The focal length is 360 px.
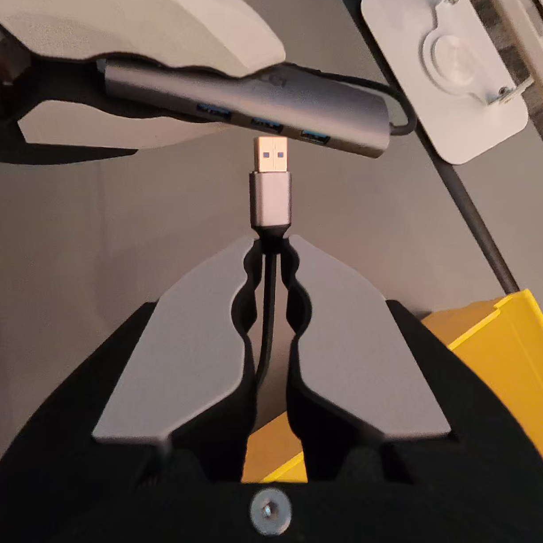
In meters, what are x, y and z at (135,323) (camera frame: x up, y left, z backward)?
(-0.013, 0.034, -0.090)

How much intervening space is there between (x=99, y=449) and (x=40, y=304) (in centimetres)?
25.7

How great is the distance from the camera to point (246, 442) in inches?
11.27

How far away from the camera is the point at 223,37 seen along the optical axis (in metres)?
0.111

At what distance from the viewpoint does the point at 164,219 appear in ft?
1.015

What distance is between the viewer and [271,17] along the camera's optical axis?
365 millimetres

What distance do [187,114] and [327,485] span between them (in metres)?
0.131

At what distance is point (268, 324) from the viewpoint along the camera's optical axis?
0.151 meters

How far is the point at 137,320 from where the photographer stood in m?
0.090

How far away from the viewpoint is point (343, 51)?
0.385 meters

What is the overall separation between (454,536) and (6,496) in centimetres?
6.6

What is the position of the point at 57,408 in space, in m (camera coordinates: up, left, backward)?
(-0.026, 0.041, -0.070)

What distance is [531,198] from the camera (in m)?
0.437

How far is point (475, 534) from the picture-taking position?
0.048m

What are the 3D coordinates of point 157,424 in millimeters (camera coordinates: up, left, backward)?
(-28, 21, -67)
